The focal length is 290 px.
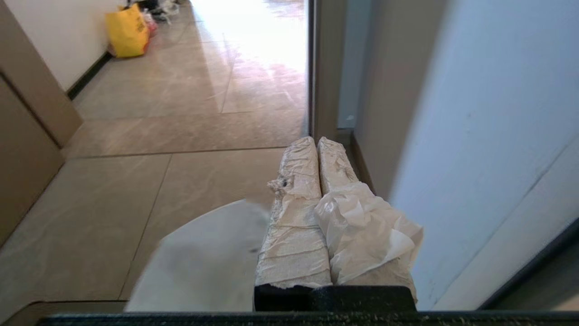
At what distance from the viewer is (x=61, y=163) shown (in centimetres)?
109.8

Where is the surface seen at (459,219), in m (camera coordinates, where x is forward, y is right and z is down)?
(0.453, 0.266, 0.085)

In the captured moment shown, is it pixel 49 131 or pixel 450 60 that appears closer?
pixel 450 60

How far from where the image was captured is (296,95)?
4.588ft

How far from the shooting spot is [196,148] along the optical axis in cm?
114.7

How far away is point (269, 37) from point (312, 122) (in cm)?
108.8

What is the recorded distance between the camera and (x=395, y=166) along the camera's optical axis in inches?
27.78

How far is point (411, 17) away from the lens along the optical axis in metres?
0.567

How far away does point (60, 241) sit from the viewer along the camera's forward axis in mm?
867

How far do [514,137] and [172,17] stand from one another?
2517 millimetres

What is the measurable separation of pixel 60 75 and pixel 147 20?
2.522 feet

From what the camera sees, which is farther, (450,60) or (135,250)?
(135,250)

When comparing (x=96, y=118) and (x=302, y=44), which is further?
(x=302, y=44)

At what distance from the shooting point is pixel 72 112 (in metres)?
1.237

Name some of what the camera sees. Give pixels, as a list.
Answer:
- trash bag (367, 226)

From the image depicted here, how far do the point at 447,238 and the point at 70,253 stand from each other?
0.967 meters

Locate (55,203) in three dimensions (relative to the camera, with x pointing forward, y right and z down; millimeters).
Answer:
(969, -775, 130)

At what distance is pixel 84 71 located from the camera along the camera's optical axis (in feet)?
5.149
